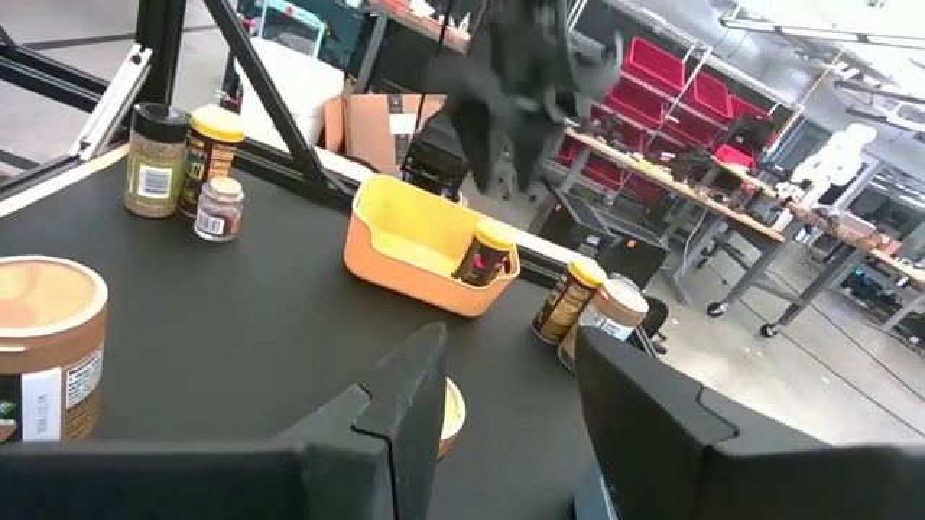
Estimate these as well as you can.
<question>How far away along the pointing direction is the wider tan-topped jar at pixel <52, 291> from the gripper fingertips?</question>
<answer>About 113 millimeters.</answer>
<question>What lateral offset do the fingertips have to make up to be aligned with the wider tan-topped jar at pixel <52, 291>?</question>
<answer>Left 213 millimeters.</answer>
